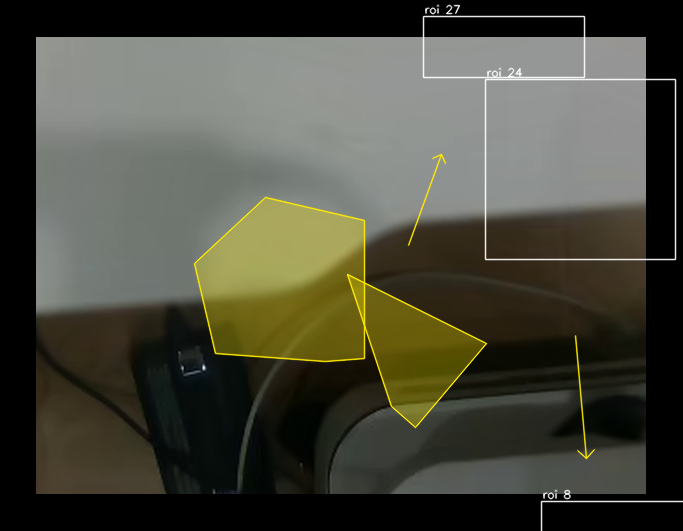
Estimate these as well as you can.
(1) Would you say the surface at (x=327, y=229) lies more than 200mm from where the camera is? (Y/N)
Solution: Y
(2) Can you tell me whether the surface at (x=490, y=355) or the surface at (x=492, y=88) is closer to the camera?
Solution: The surface at (x=492, y=88)
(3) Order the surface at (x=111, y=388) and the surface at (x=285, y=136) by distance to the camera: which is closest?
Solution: The surface at (x=285, y=136)
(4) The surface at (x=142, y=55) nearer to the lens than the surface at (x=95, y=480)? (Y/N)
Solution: Y
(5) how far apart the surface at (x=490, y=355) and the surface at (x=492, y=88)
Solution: 858mm
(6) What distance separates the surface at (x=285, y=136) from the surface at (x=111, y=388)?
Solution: 831mm
